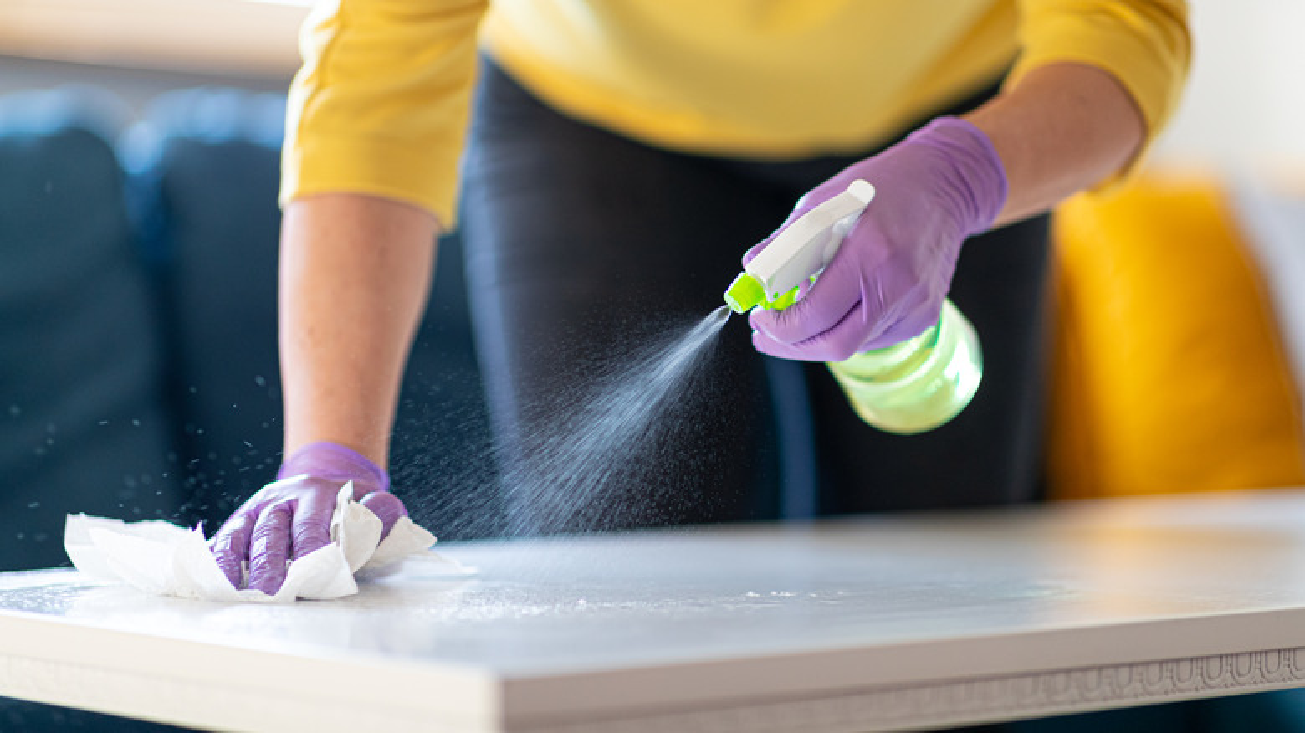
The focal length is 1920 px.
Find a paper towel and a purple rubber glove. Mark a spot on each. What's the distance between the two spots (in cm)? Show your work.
Paper towel: pixel (208, 581), depth ≈ 97.3 cm
Purple rubber glove: pixel (890, 245), depth ≈ 102.9 cm
Difference in the image plane ≈ 39.4 cm
Depth difference = 102.9 - 97.3 = 5.6 cm
Straight-line distance = sqrt(difference in the image plane^2 + depth difference^2) = sqrt(39.4^2 + 5.6^2) = 39.8 cm
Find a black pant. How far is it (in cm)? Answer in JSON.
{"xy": [668, 268], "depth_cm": 141.1}
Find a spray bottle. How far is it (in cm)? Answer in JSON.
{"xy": [872, 374], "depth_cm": 116.1}
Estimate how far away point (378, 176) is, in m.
1.18
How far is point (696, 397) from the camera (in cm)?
114.8
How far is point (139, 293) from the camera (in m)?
1.83
